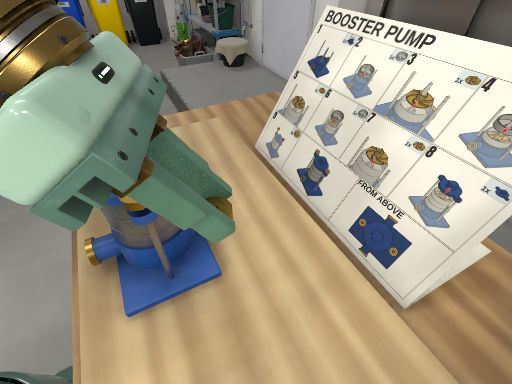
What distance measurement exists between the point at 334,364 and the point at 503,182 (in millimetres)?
263

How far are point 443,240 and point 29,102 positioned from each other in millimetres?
382

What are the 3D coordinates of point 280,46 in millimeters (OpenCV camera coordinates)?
(244, -1451, 2622)

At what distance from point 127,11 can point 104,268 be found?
16.762ft

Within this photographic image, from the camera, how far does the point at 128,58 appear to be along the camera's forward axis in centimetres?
16.1

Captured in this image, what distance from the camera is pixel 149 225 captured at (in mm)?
270

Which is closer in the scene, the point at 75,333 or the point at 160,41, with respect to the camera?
the point at 75,333

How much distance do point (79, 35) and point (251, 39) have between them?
3.460 metres

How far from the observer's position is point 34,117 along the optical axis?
0.290 feet

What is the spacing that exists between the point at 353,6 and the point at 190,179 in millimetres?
2335

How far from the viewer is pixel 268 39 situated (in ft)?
9.093

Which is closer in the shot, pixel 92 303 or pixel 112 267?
pixel 92 303

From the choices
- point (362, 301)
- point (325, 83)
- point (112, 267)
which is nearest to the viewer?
point (362, 301)

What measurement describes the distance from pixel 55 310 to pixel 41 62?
1.468 metres

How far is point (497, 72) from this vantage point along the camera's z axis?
287 mm

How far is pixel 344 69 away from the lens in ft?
1.441

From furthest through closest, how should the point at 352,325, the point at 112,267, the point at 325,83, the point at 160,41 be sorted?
the point at 160,41 > the point at 325,83 > the point at 112,267 > the point at 352,325

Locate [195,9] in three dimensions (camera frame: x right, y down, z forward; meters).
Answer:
(-0.981, -2.959, 4.261)

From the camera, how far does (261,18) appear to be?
278.6cm

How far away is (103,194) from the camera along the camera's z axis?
0.120 meters

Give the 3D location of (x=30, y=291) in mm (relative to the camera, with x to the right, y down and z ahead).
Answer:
(-1066, 470, 1243)

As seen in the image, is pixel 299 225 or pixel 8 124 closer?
pixel 8 124

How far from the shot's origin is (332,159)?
441 mm
